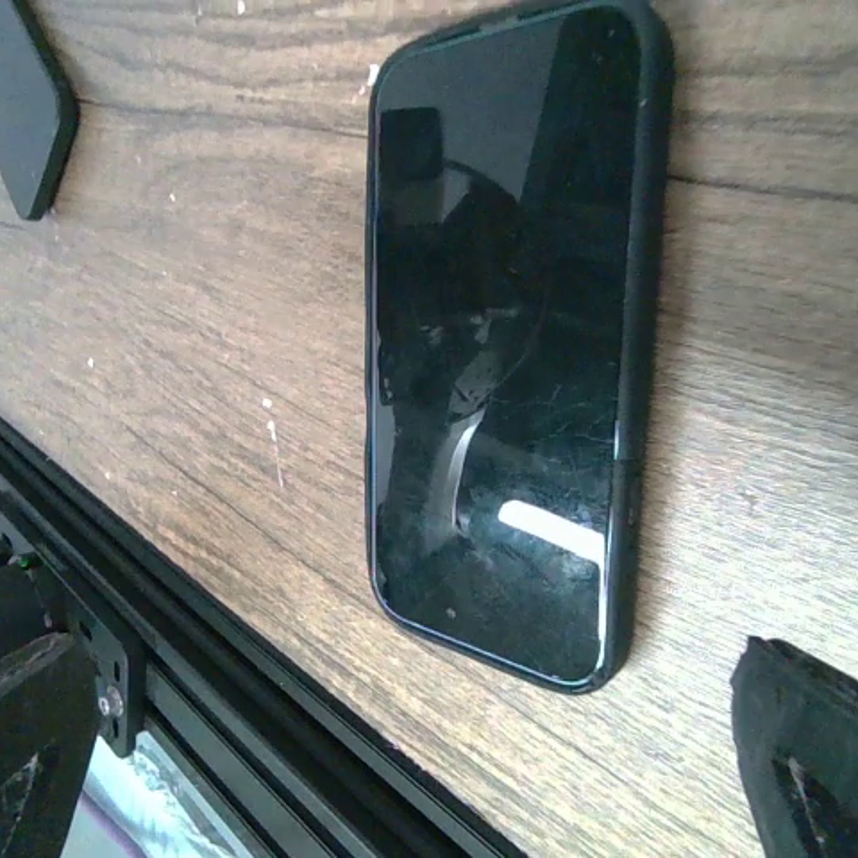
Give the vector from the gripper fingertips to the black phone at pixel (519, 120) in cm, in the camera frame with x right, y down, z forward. [2.4, -10.1, 5.4]
